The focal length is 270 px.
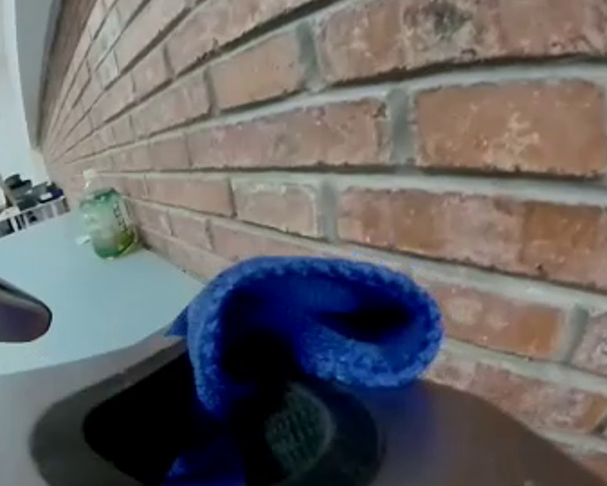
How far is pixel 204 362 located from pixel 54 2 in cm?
89.4

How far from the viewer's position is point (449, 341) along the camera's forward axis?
208 millimetres

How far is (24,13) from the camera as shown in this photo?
287 mm

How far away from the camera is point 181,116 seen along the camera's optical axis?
282mm

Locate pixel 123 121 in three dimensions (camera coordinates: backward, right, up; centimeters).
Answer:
(-39.4, -32.4, 22.4)

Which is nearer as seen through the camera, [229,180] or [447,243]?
[447,243]

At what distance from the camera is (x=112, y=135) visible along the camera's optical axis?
17.95 inches

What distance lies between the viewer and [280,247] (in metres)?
0.279

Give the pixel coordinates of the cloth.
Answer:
(307, 323)

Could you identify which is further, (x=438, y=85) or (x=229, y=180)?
(x=229, y=180)

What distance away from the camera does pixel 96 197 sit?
44.9 centimetres

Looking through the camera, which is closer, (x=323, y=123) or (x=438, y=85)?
(x=438, y=85)

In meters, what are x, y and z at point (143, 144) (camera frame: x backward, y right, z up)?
(-0.376, -0.260, 0.162)

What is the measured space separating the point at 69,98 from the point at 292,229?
92.8 cm

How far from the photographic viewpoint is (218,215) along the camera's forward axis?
1.054ft

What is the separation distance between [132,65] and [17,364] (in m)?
0.483

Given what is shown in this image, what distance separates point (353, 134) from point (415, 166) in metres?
0.045

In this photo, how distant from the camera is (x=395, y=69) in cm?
14.8
